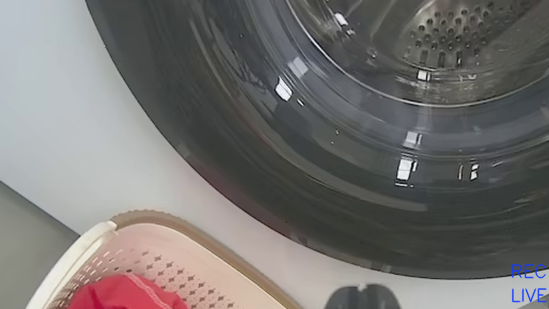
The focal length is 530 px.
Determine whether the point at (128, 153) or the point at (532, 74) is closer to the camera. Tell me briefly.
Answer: The point at (532, 74), by the look of it.
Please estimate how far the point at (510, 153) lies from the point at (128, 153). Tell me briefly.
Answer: About 0.322 m apart.
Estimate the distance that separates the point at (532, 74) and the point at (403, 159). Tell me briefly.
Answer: 0.115 m
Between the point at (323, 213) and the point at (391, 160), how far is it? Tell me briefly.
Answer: Looks like 0.068 m.
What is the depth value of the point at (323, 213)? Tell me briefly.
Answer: 0.415 m or so.
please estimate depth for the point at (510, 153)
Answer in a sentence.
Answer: It's roughly 0.378 m from the lens.
